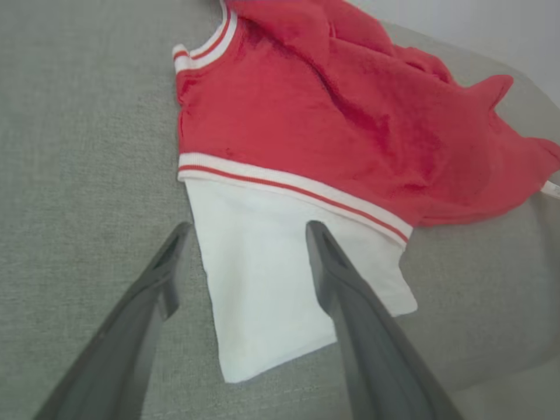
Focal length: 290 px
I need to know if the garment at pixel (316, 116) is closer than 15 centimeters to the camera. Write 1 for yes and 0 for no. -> 0
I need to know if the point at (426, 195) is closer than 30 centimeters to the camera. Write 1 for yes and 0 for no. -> 1
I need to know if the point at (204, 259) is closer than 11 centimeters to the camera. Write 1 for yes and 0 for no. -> 0
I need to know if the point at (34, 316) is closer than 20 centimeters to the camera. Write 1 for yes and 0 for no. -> 1
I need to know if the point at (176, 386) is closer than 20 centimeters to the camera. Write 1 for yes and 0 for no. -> 1
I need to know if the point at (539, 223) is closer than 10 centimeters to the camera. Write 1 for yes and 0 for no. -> 0
